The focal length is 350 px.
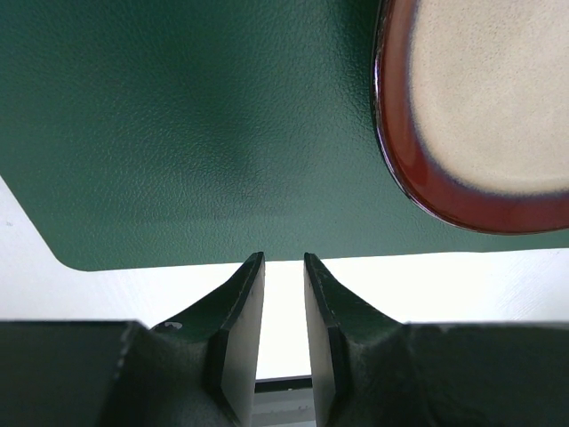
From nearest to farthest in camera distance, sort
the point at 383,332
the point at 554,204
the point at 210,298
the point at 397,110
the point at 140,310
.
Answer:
the point at 383,332 < the point at 210,298 < the point at 397,110 < the point at 554,204 < the point at 140,310

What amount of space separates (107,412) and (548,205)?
0.646ft

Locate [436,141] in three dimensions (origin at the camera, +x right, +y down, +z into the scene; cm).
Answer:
(5.8, -3.0, 13.4)

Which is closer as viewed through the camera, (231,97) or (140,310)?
(231,97)

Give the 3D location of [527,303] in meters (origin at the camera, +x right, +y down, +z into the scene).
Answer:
(0.204, 0.071, 0.291)

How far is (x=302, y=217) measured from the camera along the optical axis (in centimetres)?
17.2

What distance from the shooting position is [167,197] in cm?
15.2

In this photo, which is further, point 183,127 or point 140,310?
point 140,310

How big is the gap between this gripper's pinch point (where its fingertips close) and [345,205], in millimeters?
43

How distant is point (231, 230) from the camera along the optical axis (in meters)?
0.173

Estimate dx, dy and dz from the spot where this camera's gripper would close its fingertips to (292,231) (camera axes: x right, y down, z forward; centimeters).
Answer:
(0.5, -1.1, 3.0)

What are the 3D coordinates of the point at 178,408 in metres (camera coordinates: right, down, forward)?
(-0.016, 0.028, 0.050)

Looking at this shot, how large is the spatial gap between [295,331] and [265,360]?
63mm

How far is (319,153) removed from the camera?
5.67 inches

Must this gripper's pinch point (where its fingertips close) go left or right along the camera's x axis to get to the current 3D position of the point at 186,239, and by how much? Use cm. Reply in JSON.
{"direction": "left", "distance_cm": 4.8}

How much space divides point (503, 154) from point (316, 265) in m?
0.093

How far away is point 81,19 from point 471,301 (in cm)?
29.3

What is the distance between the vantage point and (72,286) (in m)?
0.195

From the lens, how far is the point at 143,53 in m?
0.107

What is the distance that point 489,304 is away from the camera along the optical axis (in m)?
0.282

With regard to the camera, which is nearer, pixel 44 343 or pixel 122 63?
pixel 44 343

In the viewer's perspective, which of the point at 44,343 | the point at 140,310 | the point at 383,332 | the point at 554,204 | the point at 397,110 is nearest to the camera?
the point at 44,343

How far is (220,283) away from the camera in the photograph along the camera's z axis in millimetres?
210

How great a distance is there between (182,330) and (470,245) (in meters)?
0.191

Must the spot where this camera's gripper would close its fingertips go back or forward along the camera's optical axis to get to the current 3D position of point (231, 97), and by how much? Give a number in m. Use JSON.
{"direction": "back", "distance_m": 0.028}

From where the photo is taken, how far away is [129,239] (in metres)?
0.169

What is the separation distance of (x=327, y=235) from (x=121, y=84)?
117mm
